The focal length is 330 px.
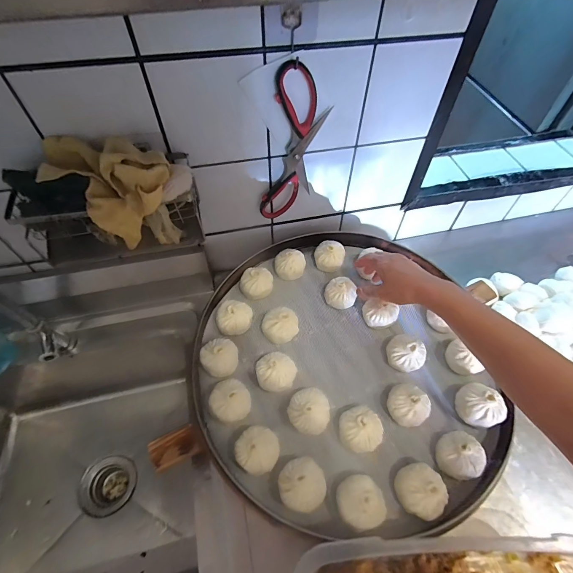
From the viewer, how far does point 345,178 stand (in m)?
0.622

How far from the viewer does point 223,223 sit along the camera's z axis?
63.7 centimetres

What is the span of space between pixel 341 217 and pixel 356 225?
3.9cm

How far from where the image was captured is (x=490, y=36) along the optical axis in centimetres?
103.0

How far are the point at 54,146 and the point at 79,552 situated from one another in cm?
77.5

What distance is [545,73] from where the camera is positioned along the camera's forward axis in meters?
0.925

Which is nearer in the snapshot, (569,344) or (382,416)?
(382,416)

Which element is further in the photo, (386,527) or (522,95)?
(522,95)

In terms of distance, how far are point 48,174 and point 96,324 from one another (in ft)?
1.255

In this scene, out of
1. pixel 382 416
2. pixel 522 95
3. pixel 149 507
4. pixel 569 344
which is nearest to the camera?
pixel 382 416

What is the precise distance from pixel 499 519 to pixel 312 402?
33.6 centimetres

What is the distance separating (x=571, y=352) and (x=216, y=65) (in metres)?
0.750

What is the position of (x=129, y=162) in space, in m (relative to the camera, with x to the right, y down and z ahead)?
(-0.192, -0.152, 0.406)

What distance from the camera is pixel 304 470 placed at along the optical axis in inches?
16.26

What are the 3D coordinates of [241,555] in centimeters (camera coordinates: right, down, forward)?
(-6.3, 38.5, 46.8)

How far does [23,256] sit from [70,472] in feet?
1.597

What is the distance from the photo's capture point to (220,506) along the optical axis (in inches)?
19.94

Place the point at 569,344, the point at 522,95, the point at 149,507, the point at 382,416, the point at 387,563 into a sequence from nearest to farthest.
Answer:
1. the point at 387,563
2. the point at 382,416
3. the point at 569,344
4. the point at 149,507
5. the point at 522,95

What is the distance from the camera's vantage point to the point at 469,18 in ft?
1.433

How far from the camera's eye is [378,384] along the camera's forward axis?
1.726 ft

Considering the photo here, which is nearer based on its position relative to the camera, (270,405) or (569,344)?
(270,405)

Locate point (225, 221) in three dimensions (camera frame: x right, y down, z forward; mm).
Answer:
(-118, -125, 636)

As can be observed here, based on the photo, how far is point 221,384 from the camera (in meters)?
0.487
